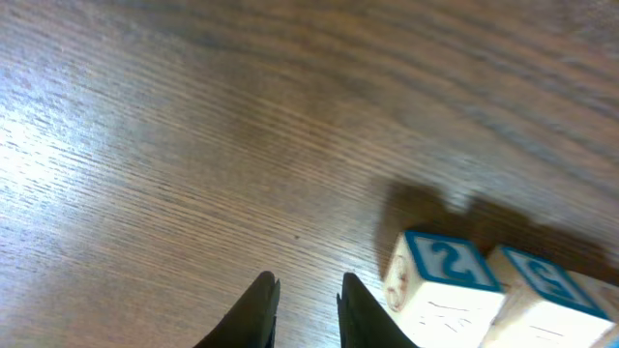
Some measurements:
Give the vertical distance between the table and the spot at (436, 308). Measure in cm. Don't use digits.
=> three centimetres
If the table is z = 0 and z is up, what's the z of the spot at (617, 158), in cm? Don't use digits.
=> zero centimetres
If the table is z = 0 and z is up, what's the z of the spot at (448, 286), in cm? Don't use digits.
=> three centimetres
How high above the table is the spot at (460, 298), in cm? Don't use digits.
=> three centimetres
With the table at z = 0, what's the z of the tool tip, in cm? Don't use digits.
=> four centimetres
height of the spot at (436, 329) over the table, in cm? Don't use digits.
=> three centimetres
